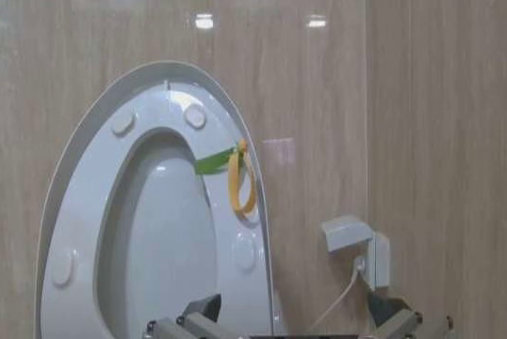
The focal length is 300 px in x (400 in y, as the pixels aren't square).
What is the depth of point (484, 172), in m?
0.403
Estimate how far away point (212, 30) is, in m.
0.815
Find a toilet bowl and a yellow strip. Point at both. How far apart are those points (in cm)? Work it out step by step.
Toilet bowl: pixel (143, 237), depth ≈ 56.5 cm
Yellow strip: pixel (241, 152), depth ≈ 51.9 cm
Offset in the image plane ≈ 22.1 cm
Depth offset = 56.5 − 51.9 = 4.6 cm
Distance = √(offset in the image plane² + depth offset²) = √(22.1² + 4.6²) = 22.6 cm
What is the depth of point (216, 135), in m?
0.546
